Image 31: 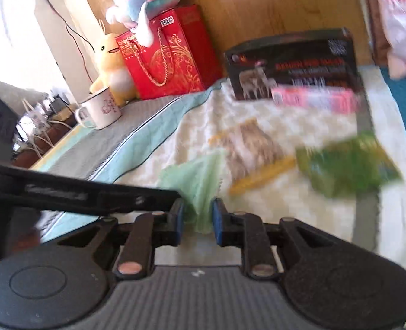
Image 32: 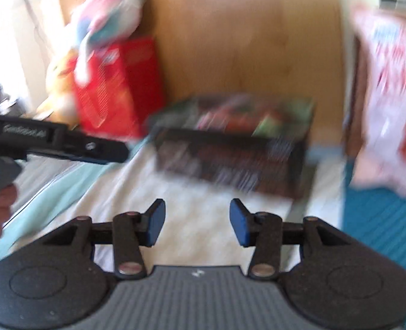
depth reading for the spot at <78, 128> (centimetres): 54.8
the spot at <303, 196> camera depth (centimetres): 23.9
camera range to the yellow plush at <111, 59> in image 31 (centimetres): 51.7
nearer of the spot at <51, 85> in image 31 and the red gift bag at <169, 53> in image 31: red gift bag at <169, 53> in image 31
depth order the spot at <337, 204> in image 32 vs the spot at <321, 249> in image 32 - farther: spot at <337, 204> in image 32
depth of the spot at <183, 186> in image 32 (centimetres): 28.7
